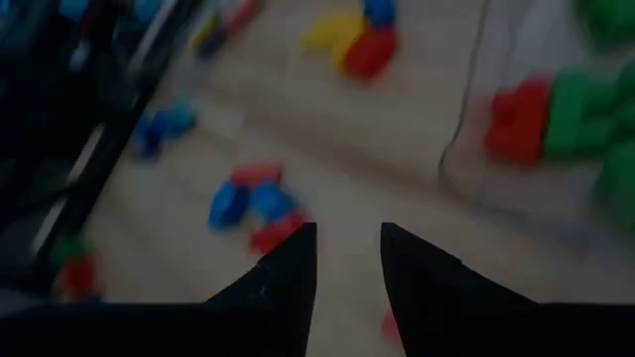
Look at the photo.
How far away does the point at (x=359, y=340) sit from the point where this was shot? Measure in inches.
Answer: Approx. 11.7 inches
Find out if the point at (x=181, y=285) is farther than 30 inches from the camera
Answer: No
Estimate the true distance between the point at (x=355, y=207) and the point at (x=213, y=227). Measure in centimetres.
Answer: Approx. 18.9 centimetres
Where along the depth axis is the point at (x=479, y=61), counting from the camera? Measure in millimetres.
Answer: Approx. 317 millimetres
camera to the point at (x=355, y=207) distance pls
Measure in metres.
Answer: Approx. 0.340 metres
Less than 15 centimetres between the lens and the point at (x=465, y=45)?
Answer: No
